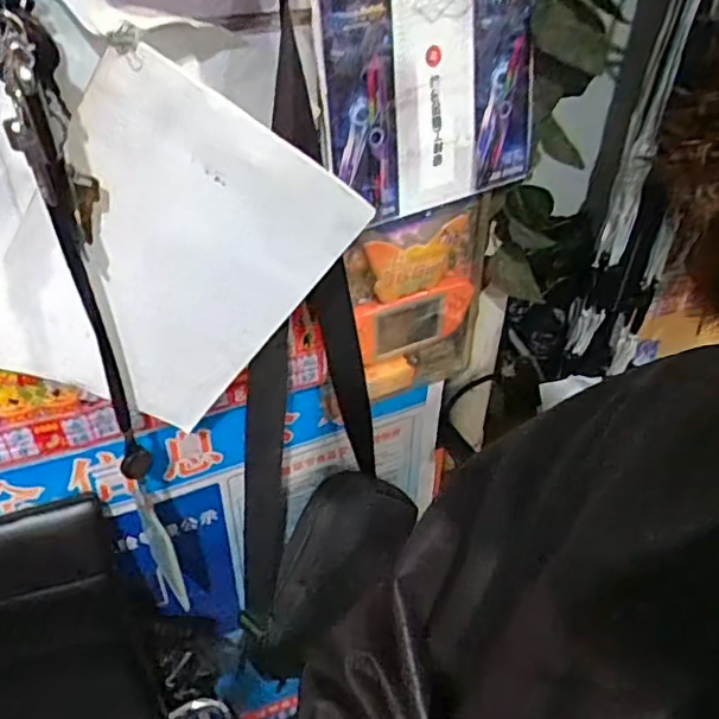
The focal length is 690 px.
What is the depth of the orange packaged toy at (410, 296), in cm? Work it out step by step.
Opposite edges: (489, 193), (372, 399)
Real span: about 26.9 cm
Apparent span = sqrt((489 - 372)^2 + (399 - 193)^2) = 237 px
Depth = focal length * real span / apparent span = 690 * 26.9 / 237 = 78.3 cm
